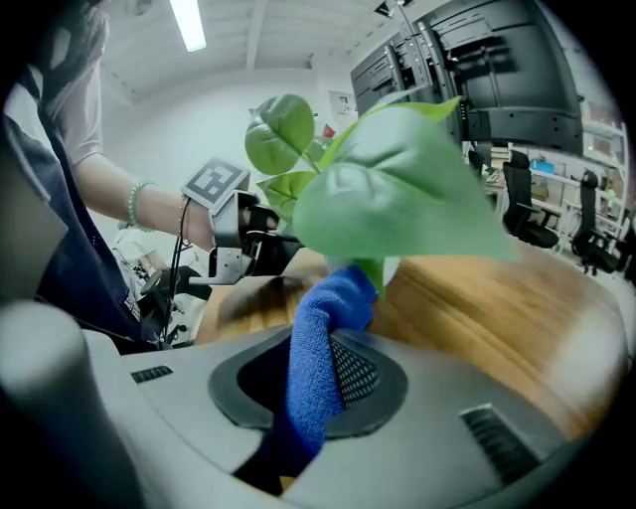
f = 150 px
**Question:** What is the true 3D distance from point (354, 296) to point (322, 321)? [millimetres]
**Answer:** 32 mm

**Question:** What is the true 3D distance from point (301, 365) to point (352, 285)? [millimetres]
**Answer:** 66 mm

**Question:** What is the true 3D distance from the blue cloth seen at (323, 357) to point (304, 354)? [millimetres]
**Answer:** 11 mm

